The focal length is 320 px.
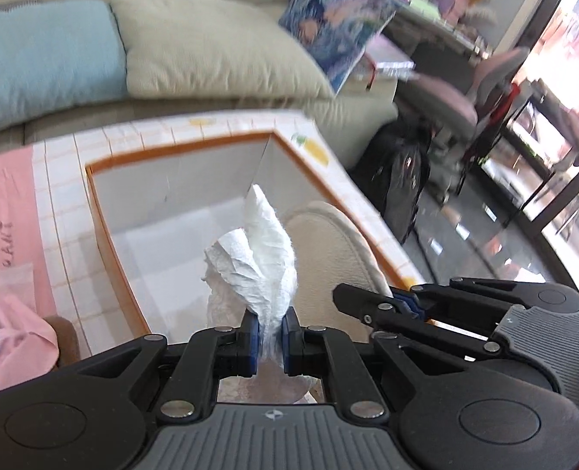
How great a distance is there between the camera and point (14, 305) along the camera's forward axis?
19.6 cm

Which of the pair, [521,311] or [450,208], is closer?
[521,311]

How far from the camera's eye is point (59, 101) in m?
0.388

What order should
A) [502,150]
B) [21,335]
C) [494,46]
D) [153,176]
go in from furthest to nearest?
[502,150] > [494,46] > [153,176] > [21,335]

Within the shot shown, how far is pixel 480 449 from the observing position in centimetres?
4.2

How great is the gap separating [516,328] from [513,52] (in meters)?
1.541

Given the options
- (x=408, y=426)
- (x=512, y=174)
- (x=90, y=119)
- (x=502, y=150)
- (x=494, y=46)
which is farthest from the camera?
(x=502, y=150)

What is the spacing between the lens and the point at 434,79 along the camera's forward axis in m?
1.404

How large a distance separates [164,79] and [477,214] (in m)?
1.792

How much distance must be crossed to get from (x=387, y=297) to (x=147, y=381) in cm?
13.1

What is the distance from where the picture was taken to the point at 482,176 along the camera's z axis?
1714mm

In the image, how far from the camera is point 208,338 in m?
0.095

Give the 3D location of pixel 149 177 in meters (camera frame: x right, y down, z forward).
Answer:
(-0.139, -0.058, 0.299)

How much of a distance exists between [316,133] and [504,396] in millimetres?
623

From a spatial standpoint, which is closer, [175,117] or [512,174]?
[175,117]

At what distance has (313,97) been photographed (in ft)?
2.225

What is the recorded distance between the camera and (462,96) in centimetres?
147.3

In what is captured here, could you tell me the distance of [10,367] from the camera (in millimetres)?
155

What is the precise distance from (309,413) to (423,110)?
5.097 ft

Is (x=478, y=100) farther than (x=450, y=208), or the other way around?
(x=450, y=208)

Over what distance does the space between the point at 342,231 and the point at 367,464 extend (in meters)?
0.152

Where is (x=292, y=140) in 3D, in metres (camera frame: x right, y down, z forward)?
(0.007, -0.176, 0.582)

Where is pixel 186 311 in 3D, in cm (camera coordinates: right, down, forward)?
(-10.6, 7.9, 31.4)
